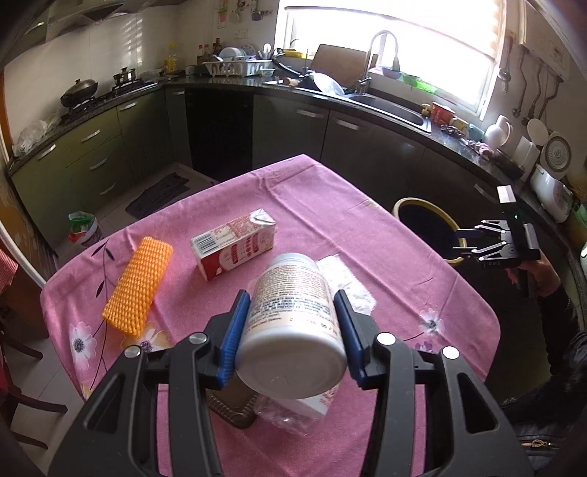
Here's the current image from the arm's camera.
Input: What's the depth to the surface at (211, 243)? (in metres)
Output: 0.267 metres
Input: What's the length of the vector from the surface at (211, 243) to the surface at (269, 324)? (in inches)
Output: 8.3 inches
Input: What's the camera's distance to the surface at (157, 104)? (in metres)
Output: 1.210 metres
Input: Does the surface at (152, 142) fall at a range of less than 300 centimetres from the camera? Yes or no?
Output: yes
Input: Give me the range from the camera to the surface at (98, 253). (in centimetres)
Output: 26.0 centimetres
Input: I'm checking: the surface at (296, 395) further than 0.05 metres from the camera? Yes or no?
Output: yes
